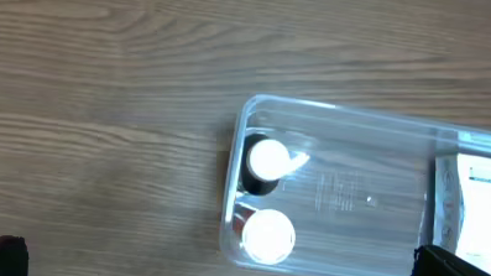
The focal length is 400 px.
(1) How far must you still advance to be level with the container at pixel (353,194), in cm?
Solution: 26.2 centimeters
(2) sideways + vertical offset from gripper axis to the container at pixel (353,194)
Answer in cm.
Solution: right: 13.9 centimeters and down: 17.9 centimeters
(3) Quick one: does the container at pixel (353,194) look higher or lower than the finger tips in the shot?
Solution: higher
